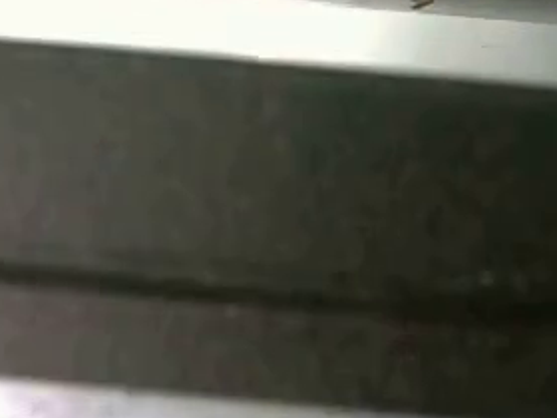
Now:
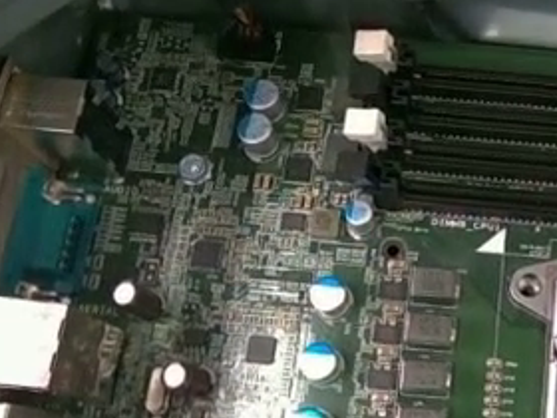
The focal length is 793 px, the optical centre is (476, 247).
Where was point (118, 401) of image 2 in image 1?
out of view
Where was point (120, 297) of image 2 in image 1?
out of view
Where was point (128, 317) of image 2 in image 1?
out of view
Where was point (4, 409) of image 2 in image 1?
out of view
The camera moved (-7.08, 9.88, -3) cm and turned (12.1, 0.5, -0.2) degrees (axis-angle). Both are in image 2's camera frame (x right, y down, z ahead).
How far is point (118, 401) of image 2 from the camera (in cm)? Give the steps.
Match in image 1: out of view, so can't triangulate
Depth: about 17.2 cm
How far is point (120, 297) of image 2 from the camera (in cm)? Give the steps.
Match in image 1: out of view, so can't triangulate
Depth: about 16.7 cm
